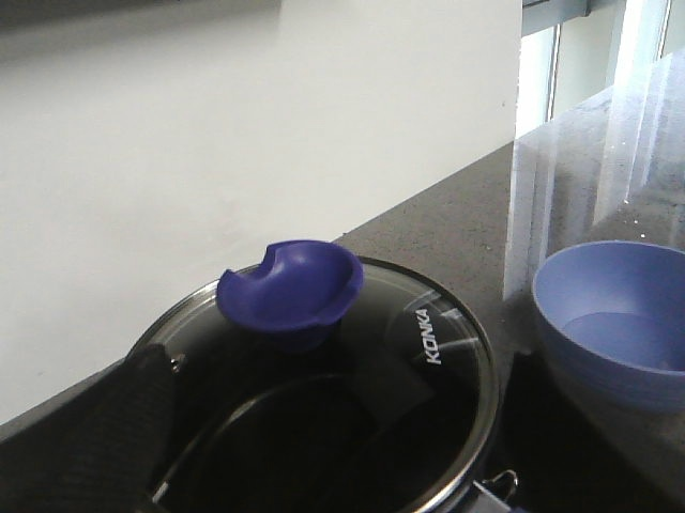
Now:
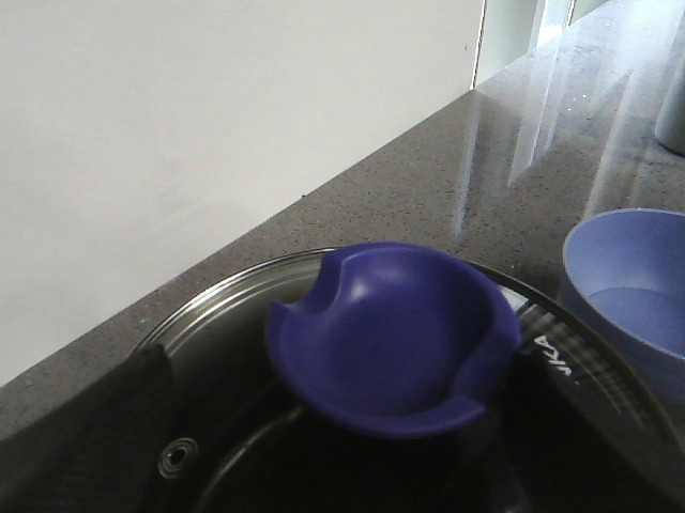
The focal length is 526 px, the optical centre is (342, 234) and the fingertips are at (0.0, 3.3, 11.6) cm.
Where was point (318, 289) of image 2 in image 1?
[262, 263]
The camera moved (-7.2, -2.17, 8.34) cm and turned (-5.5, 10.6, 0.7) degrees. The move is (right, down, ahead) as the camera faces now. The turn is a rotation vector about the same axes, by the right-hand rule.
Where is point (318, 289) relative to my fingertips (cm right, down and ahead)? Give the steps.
In image 1: (262, 263)
Lens distortion: small
Corrected for the turn = (262, 263) rotated by (5.5, -10.6, -0.7) degrees = (158, 214)
Parallax in x = 158 - 318 = -160 px
Pixels from centre = 158 - 342 = -184 px
Depth = (focal length × move right - pixels from centre × move ahead) / parallax = (526 × (-7.2) - (-184) × 8.34) / (-160) = (-3787.2 - (-1534.56)) / (-160) = -2252.64 / (-160) = 14.1 cm
Right of the camera = (x - centre x) × depth / focal length = (318 - 342) × 14.1 / 526 = -0.6 cm
Down from the camera = (y - centre y) × depth / focal length = (289 - 234) × 14.1 / 526 = 1.5 cm
Offset = (right, down, depth) - fingertips = (-0.6, 1.5, 14.1) - (0.0, 3.3, 11.6) = (-0.6, -1.8, 2.5) cm
Is that point where the fingertips would close? no
